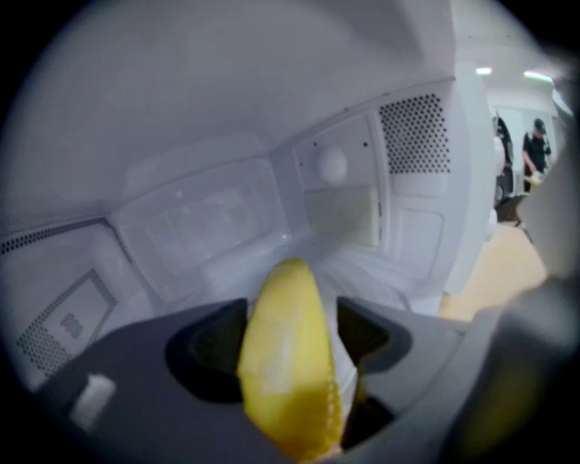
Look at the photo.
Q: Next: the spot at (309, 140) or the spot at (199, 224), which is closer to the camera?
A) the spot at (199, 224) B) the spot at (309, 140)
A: B
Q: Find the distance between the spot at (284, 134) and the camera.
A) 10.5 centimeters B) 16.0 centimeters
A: B
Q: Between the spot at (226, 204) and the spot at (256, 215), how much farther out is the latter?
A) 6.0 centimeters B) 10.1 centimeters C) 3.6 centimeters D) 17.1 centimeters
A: C
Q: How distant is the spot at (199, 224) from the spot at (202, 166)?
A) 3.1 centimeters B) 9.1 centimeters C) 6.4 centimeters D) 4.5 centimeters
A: B
